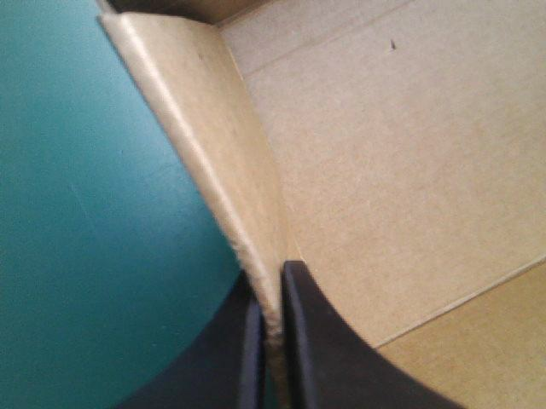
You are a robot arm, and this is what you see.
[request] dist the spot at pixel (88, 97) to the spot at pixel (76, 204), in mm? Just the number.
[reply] 79
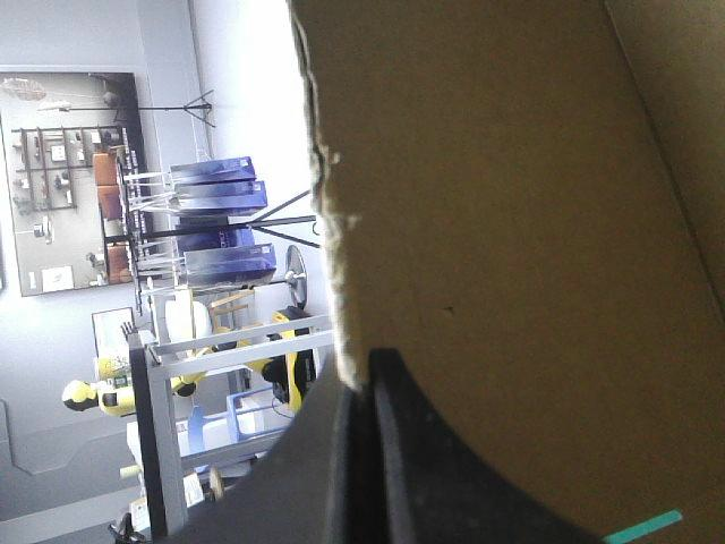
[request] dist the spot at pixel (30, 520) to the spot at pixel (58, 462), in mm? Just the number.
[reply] 471
